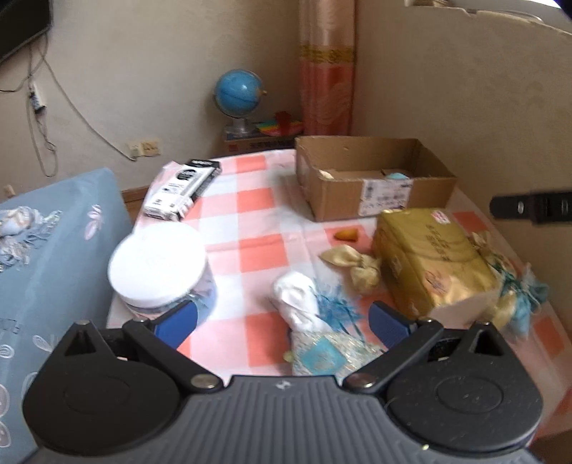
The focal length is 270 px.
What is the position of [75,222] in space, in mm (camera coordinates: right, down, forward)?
(-556, -47, 555)

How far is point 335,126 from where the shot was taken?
2.897 ft

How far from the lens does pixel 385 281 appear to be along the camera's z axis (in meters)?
0.280

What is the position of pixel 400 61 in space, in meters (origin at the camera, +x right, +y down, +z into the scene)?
(0.296, -0.451, 0.513)

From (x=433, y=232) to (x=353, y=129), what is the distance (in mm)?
755

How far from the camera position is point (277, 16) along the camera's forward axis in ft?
2.853

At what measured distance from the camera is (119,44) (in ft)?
2.562

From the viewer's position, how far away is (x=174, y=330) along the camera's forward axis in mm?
111

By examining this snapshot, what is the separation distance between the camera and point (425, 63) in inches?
16.91

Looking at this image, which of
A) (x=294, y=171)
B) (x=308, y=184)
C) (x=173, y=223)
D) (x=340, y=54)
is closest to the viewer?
(x=173, y=223)

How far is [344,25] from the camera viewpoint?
24.84 inches

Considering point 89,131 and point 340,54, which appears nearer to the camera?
point 340,54

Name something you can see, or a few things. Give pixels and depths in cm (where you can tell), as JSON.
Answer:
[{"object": "blue cushion", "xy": [47, 271]}, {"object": "cream fabric bow", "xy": [354, 266], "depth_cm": 28.5}, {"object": "brown cardboard box", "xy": [372, 171], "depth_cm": 45.3}, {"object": "white-lidded jar", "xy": [159, 266], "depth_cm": 21.7}, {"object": "gold packet", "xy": [433, 261], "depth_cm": 22.3}]

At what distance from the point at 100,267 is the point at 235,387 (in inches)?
31.19

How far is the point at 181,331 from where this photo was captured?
118 mm

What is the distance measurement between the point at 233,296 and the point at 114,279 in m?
0.126

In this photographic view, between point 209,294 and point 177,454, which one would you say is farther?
point 209,294

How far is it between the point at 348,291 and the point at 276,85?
1148 mm
